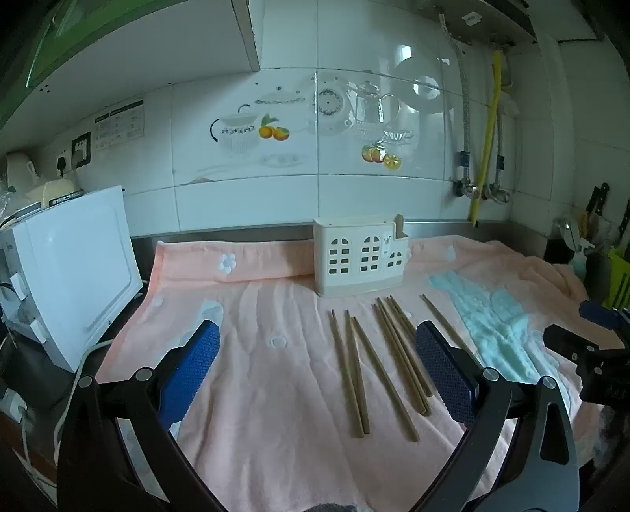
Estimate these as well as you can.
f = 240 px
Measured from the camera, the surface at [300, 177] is 51.3 cm away.
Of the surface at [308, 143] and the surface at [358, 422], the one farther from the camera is the surface at [308, 143].
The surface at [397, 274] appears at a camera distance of 50.1 cm.
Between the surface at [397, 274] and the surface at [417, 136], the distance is 34.1 cm.
